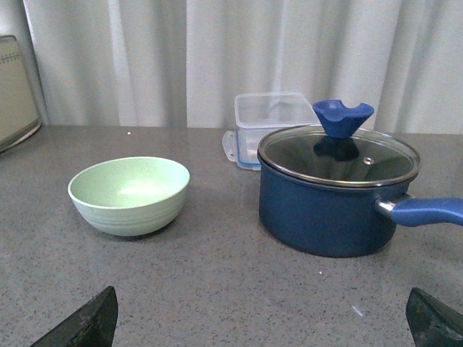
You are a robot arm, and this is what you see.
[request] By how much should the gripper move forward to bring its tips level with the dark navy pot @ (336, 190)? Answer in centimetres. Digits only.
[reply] 21.5
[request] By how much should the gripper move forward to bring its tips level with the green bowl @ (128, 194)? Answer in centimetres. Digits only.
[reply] 33.5
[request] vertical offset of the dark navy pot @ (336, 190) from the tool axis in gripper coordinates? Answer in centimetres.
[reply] 7.0 down
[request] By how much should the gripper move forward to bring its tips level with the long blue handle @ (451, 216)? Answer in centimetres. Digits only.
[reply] 16.2
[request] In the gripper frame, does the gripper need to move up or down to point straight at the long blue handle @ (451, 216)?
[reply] down
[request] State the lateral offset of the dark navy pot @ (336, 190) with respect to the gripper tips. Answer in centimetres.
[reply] 9.2 to the right
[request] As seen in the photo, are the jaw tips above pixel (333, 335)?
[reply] Yes.
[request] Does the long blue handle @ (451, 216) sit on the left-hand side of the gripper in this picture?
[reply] No.
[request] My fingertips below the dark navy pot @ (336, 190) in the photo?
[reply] Yes.
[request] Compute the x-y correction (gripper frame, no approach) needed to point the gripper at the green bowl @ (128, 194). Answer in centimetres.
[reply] 13.5 to the left, 13.4 down
